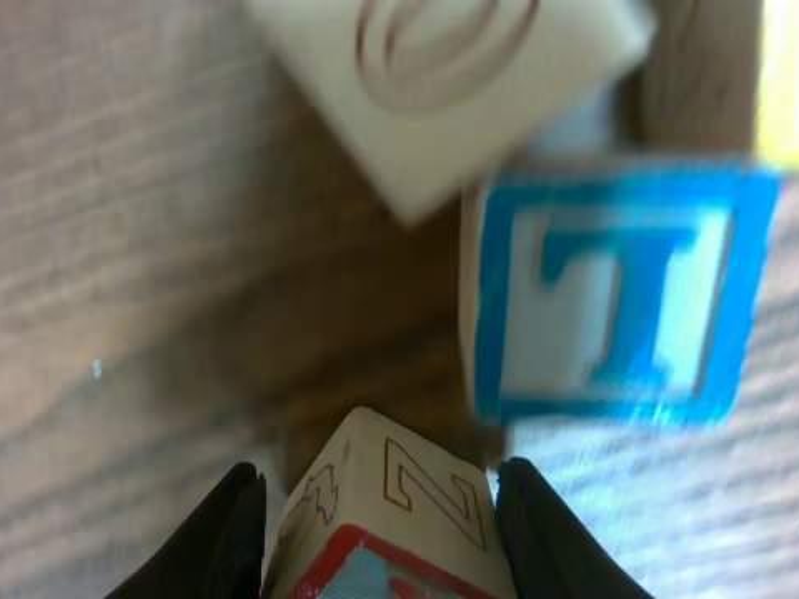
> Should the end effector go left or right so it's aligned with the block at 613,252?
right
